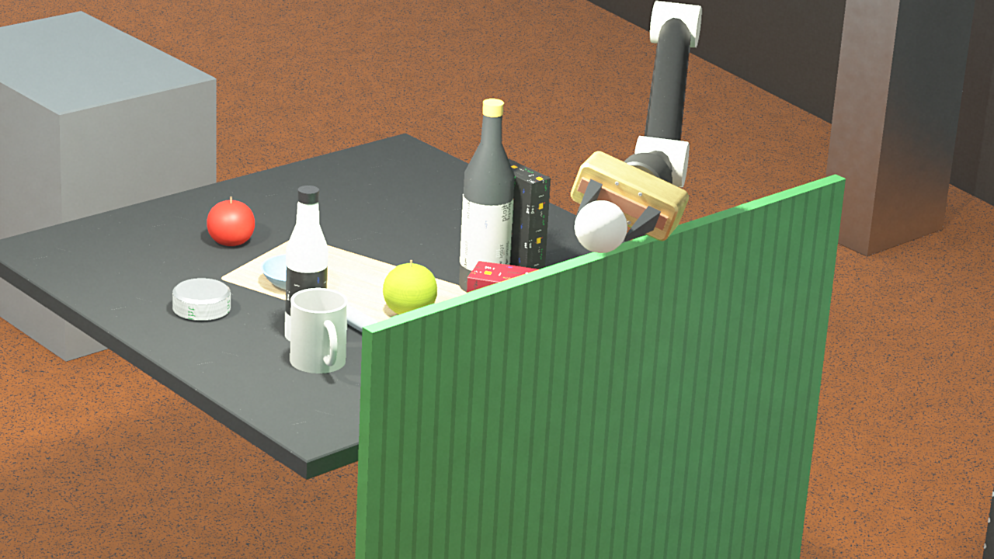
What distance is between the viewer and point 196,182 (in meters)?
5.328

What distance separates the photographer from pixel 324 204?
395.3 centimetres

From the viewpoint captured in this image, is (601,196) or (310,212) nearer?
(601,196)

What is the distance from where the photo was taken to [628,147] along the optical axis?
21.670 feet

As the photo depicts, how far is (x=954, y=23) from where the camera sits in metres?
5.905

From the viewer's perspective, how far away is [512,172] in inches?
142.03

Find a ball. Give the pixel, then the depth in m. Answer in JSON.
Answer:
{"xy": [601, 227], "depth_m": 3.042}

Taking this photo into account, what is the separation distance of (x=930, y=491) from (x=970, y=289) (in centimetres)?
105.1

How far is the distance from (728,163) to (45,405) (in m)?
2.233

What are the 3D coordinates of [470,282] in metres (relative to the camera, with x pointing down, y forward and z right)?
(0.004, 3.553, -0.039)

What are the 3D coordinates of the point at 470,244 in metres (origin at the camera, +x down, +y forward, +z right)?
(-0.052, 3.635, -0.041)

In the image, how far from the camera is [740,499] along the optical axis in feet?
11.858

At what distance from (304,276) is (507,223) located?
35.8 centimetres

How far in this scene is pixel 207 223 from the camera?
12.350ft

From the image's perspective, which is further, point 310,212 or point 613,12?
point 613,12

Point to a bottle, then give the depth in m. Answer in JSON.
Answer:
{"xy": [487, 198], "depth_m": 3.593}

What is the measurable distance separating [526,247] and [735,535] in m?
0.540

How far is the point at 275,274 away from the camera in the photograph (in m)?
3.675

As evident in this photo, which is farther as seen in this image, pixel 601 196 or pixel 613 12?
pixel 613 12
